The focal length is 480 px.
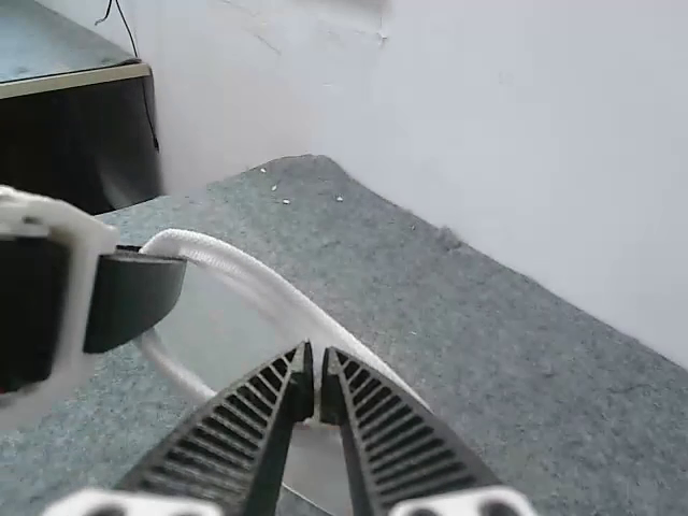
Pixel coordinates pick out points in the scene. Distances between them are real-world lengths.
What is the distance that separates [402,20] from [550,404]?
411mm

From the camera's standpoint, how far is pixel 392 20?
0.532 meters

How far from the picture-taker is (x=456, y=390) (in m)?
0.355

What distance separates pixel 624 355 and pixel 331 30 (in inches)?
19.12

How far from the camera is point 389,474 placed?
8.6 cm

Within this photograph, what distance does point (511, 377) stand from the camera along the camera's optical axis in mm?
365

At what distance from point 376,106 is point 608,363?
378mm

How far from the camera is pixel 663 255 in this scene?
38.8 centimetres

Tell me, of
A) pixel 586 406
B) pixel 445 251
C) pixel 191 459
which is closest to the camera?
pixel 191 459

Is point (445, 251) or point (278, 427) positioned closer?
point (278, 427)

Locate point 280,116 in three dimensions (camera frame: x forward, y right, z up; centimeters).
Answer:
(73.1, -11.0, 21.4)

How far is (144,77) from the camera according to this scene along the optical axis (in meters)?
1.021

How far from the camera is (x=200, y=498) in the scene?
7.8cm

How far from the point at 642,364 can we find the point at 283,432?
36.9 centimetres

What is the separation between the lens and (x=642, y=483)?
30.5 centimetres

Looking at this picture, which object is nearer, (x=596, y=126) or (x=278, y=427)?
(x=278, y=427)

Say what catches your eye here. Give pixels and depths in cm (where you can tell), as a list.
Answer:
- white wall [516,129]: 46.0 cm
- dark cabinet [75,134]

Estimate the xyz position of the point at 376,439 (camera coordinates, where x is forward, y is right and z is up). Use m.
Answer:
(0.095, 0.005, -0.035)
